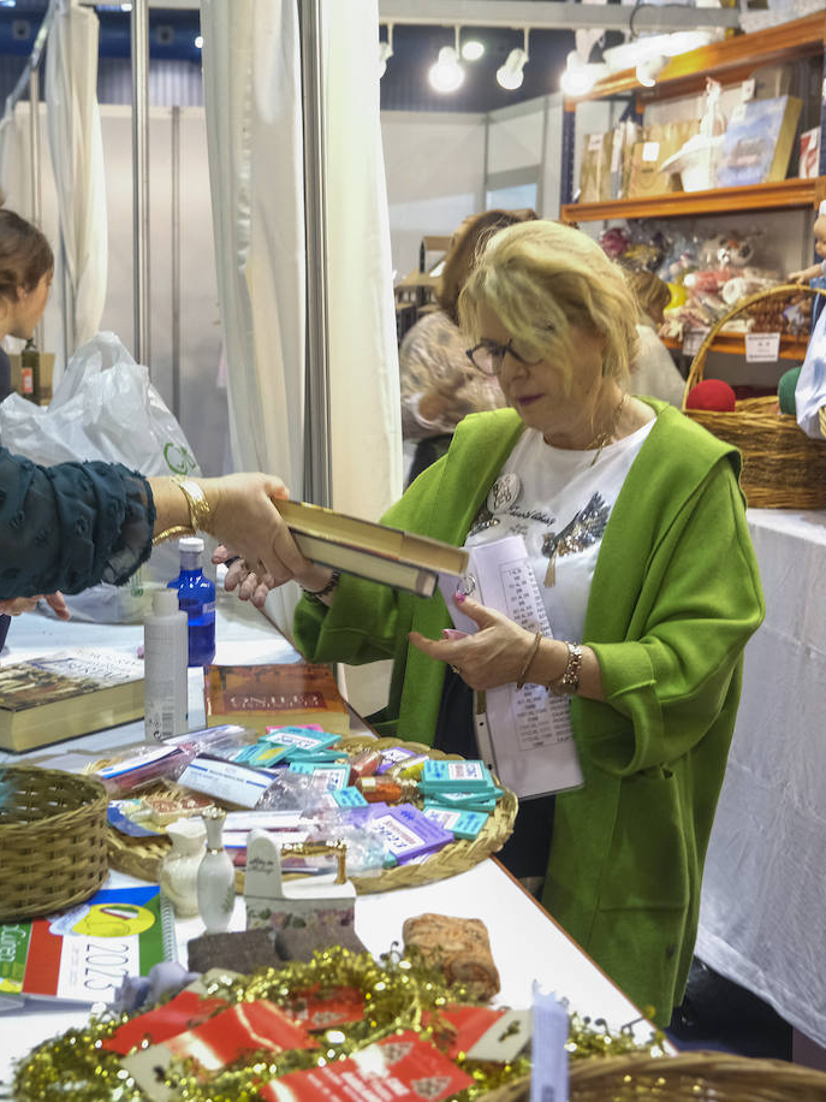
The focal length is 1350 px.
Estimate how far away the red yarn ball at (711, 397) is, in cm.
376.6
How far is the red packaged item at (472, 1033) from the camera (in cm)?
102.0
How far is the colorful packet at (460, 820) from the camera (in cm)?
154.5
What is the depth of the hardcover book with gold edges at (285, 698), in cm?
203.1
